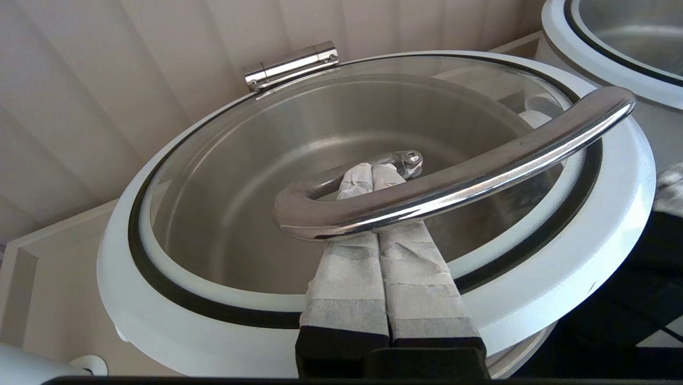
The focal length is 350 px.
So how far away from us is the point at column 12, row 138 in this picture, in m? No need to be exact. Number only. 0.38
The point at column 80, row 352 or the point at column 212, row 82: which one is nearer the camera? point at column 80, row 352
what depth is the point at column 649, row 112 at
Measure in m. No need to be exact. Number only. 0.30
Give me the range from the camera to the point at column 19, row 223. Measure in m. No need to be exact. Number only. 0.43
The point at column 92, row 279 from the point at column 12, row 138, distance, in m? No need to be exact. Number only. 0.17
What's the range from the camera to the point at column 92, row 279, in m? No need to be exact. Number only. 0.39
What's the camera's distance to the point at column 138, row 137, in m? No need to be exact. Number only. 0.43
Measure the straight-line distance from the point at column 138, row 137 to the point at column 19, row 223. Measure in m. No need to be exact. Number only. 0.19
